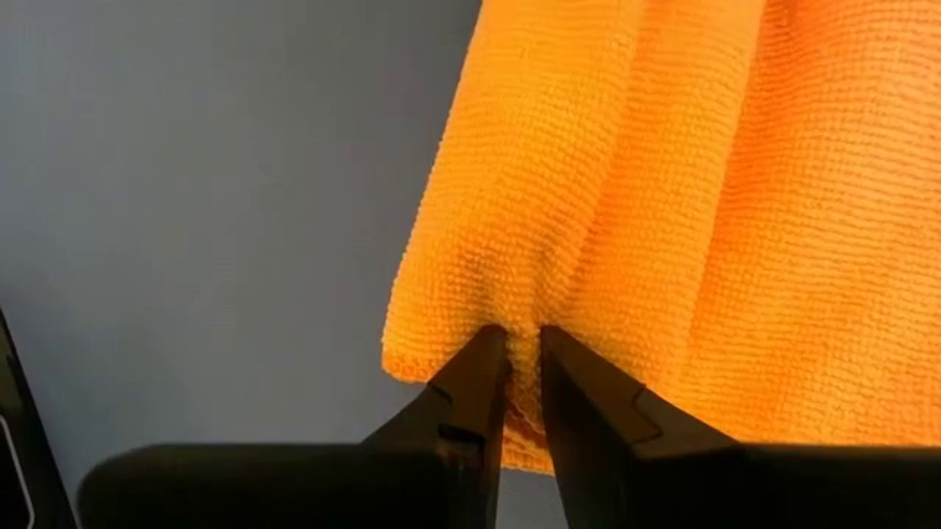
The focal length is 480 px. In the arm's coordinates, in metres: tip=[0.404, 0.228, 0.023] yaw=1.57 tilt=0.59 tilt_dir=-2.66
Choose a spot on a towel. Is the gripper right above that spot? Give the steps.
Towel: at (518, 312)
Spot straight below the gripper: (532, 347)
Offset right in the image ≈ 0.001 m
Offset up in the image ≈ 0.008 m
Image right, in the arm's axes = (cos(yaw), sin(yaw)) = (cos(1.57), sin(1.57)) = (0.001, 1.000)
Image up, in the arm's axes = (-sin(yaw), cos(yaw)) = (-1.000, 0.001)
Move = offset right × image right + offset up × image up = 0.001 × (0.001, 1.000) + 0.008 × (-1.000, 0.001) = (-0.008, 0.001) m
Target = tip + move = (0.404, 0.228) + (-0.008, 0.001) = (0.396, 0.229) m
Length of the move = √((-0.008)² + 0.001²) = 0.008 m
Lined up (within 0.02 m)? 0.008 < 0.02, so yes
